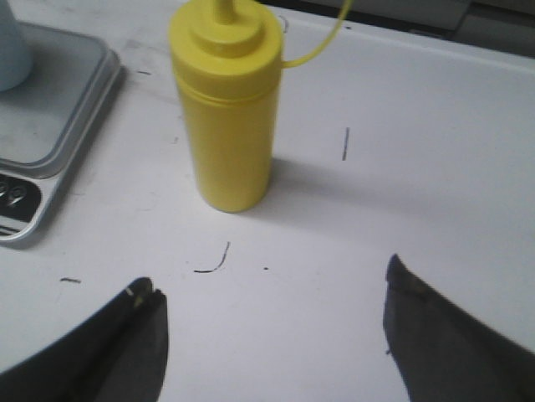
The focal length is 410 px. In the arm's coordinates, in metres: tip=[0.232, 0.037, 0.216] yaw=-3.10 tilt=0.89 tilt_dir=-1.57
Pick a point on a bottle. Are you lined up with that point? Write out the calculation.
Bottle: at (226, 42)
Where the gripper would land if lowered straight down: (259, 381)
Gap right in the image ≈ -0.020 m
Gap up in the image ≈ 0.138 m
Image right, in the arm's axes = (cos(yaw), sin(yaw)) = (cos(-3.10), sin(-3.10)) = (-0.999, -0.042)
Image up, in the arm's axes = (-sin(yaw), cos(yaw)) = (0.042, -0.999)
Move = gap right * image right + gap up * image up = -0.020 * (-0.999, -0.042) + 0.138 * (0.042, -0.999) = (0.026, -0.137) m
Goal = tip + move = (0.232, 0.037) + (0.026, -0.137) = (0.258, -0.100) m
Distance to move = sqrt(0.026^2 + (-0.137)^2) = 0.139 m
Lined up (within 0.02 m)? 0.139 >= 0.02, so no
